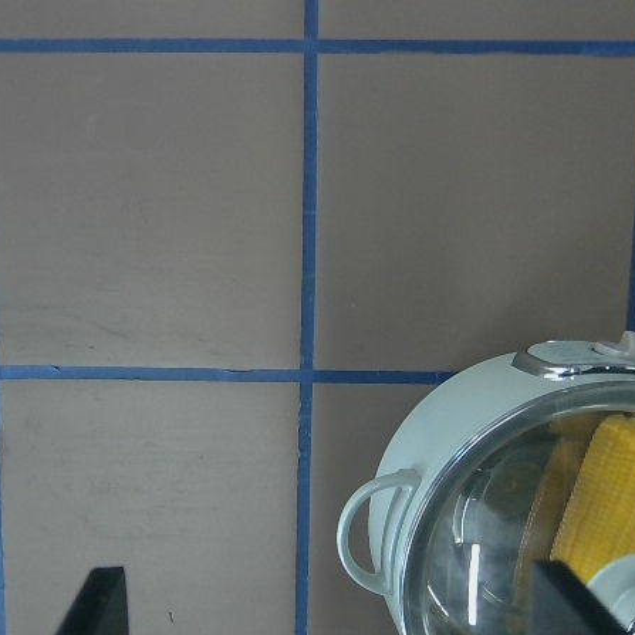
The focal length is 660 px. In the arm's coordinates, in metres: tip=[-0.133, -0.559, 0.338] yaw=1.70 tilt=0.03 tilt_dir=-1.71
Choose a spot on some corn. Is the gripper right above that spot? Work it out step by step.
Corn: at (628, 468)
Going straight down, the gripper lands at: (301, 376)
Offset right in the picture ≈ 0.199 m
Offset up in the picture ≈ -0.046 m
Picture right, in the arm's axes = (cos(yaw), sin(yaw)) = (cos(1.70), sin(1.70)) = (-0.129, 0.992)
Picture up, in the arm's axes = (-sin(yaw), cos(yaw)) = (-0.992, -0.129)
Move = offset right * picture right + offset up * picture up = 0.199 * (-0.129, 0.992) + (-0.046) * (-0.992, -0.129) = (0.020, 0.203) m
Goal = tip + move = (-0.133, -0.559) + (0.020, 0.203) = (-0.113, -0.356) m
Length of the move = sqrt(0.020^2 + 0.203^2) = 0.204 m
Lined up (within 0.02 m)? 0.204 >= 0.02, so no
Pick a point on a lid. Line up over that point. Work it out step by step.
Lid: at (600, 475)
Going straight down, the gripper lands at: (301, 376)
Offset right in the picture ≈ 0.186 m
Offset up in the picture ≈ -0.052 m
Picture right, in the arm's axes = (cos(yaw), sin(yaw)) = (cos(1.70), sin(1.70)) = (-0.129, 0.992)
Picture up, in the arm's axes = (-sin(yaw), cos(yaw)) = (-0.992, -0.129)
Move = offset right * picture right + offset up * picture up = 0.186 * (-0.129, 0.992) + (-0.052) * (-0.992, -0.129) = (0.028, 0.191) m
Goal = tip + move = (-0.133, -0.559) + (0.028, 0.191) = (-0.105, -0.368) m
Length of the move = sqrt(0.028^2 + 0.191^2) = 0.193 m
Lined up already (within 0.02 m)? 0.193 >= 0.02, so no
